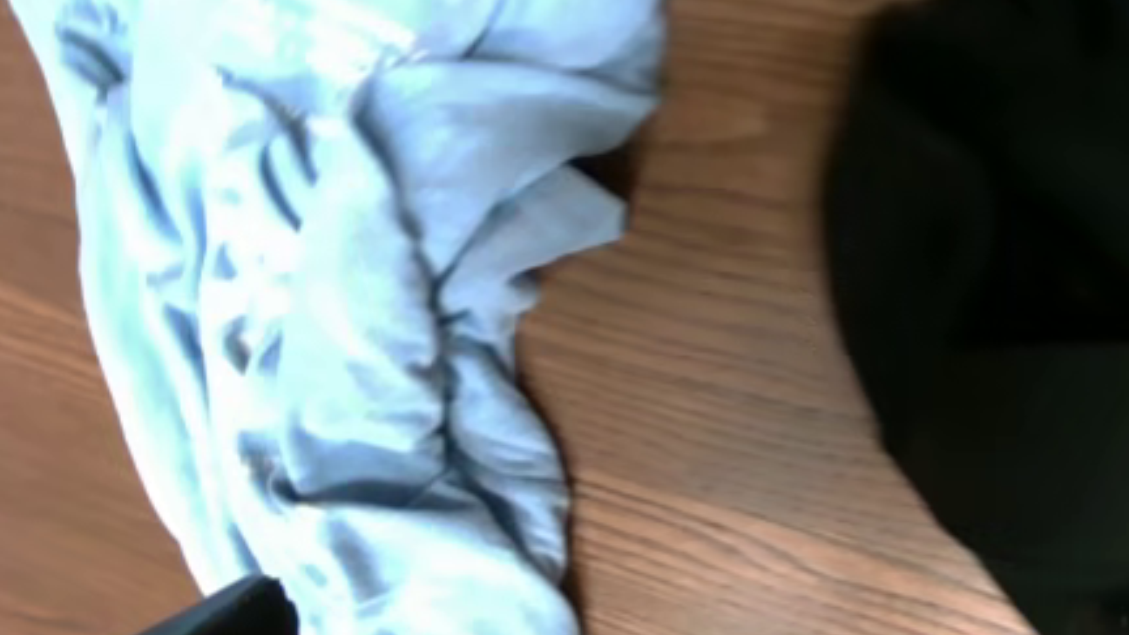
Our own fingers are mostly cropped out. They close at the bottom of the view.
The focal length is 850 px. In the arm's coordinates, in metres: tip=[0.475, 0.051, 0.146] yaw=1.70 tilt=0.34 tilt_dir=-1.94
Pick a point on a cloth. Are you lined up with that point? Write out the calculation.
Cloth: pixel (348, 35)
Spot straight below the gripper: (842, 300)
Gap right in the image ~ -0.135 m
Gap up in the image ~ 0.068 m
Image right, in the arm's axes = (cos(yaw), sin(yaw)) = (cos(1.70), sin(1.70)) = (-0.129, 0.992)
Image up, in the arm's axes = (-sin(yaw), cos(yaw)) = (-0.992, -0.129)
Move = gap right * image right + gap up * image up = -0.135 * (-0.129, 0.992) + 0.068 * (-0.992, -0.129) = (-0.050, -0.143) m
New position = tip + move = (0.475, 0.051) + (-0.050, -0.143) = (0.425, -0.092) m
Distance to move = sqrt((-0.050)**2 + (-0.143)**2) = 0.151 m
Lined up (within 0.02 m)? 0.151 >= 0.02, so no
